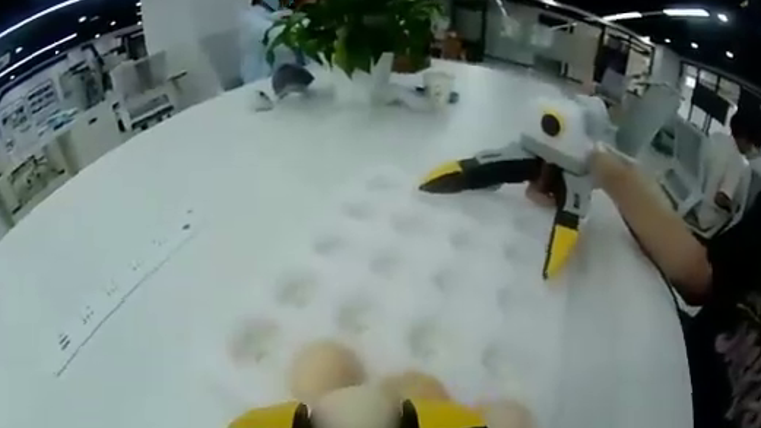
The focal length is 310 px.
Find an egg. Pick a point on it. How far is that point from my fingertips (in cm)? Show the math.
Where the fingertips would meet: pixel (341, 377), depth ~ 12.4 cm
Egg: pixel (324, 365), depth ~ 15.6 cm
Ahead = object depth - fingertip depth = 15.6 - 12.4 = 3.2 cm
Right of the fingertips ~ -0.9 cm
Down from the fingertips ~ 0.6 cm
Straight-line distance = sqrt(ahead**2 + right**2 + down**2) = sqrt(3.2**2 + (-0.9)**2 + 0.6**2) = 3.4 cm
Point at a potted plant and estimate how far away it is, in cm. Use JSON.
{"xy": [373, 22], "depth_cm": 45.6}
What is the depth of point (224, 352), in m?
0.182
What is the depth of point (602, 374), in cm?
17.1
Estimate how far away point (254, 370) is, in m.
0.173
